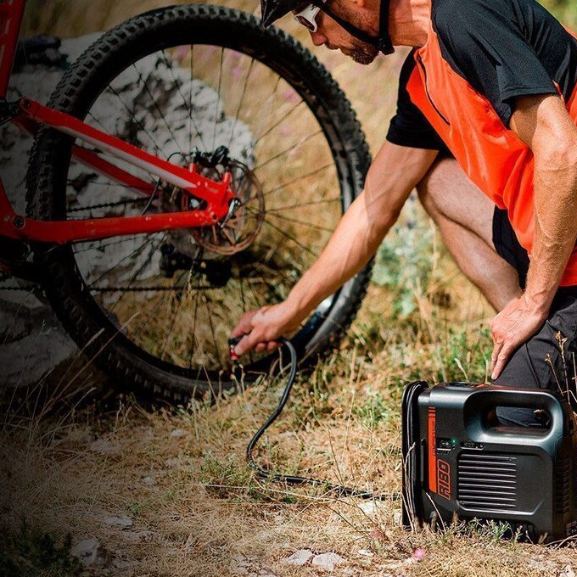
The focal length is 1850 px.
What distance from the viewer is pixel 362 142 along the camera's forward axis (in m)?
6.91

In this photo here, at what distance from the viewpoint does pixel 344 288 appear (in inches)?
270

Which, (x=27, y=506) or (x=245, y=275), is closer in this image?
(x=27, y=506)

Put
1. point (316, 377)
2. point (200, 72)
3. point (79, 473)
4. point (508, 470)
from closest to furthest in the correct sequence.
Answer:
point (508, 470)
point (79, 473)
point (316, 377)
point (200, 72)

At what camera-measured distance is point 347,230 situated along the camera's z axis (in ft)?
19.8

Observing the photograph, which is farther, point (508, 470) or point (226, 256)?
point (226, 256)

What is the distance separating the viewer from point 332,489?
17.8 feet

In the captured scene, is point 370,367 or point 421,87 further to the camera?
point 370,367

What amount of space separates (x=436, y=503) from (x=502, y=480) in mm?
235

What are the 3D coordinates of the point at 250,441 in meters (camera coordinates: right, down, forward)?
(-0.12, 0.47, 5.74)

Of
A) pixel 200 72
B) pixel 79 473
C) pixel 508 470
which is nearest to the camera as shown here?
pixel 508 470

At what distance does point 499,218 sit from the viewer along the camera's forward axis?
18.8 feet

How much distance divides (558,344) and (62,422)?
1.96m

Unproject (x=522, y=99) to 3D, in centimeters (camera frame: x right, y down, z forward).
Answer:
(56, -45, 445)

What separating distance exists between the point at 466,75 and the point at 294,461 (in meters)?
1.57

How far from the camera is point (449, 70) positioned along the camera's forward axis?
4.74m

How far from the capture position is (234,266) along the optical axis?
24.1 feet

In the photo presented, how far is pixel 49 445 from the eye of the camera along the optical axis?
19.5ft

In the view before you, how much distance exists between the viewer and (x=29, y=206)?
5.85 m

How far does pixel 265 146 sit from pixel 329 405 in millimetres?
2155

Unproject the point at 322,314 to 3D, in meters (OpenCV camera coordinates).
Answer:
(0.12, 0.10, 6.87)

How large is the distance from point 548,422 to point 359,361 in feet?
7.05

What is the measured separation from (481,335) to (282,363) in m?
0.83
